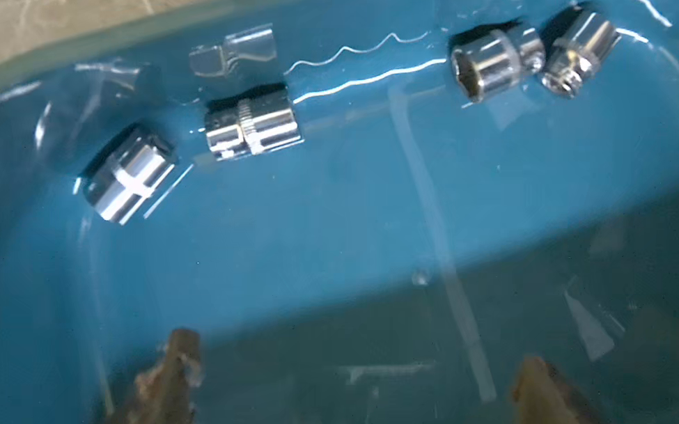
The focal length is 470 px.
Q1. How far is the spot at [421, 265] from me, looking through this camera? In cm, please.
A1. 17.9 cm

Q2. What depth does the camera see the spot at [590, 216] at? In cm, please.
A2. 18.2 cm

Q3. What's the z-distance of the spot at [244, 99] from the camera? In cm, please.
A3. 15.5 cm

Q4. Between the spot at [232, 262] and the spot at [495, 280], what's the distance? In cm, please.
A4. 9.8 cm

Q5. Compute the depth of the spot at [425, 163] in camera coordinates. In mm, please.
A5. 170 mm

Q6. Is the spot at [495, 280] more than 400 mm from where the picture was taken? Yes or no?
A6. no

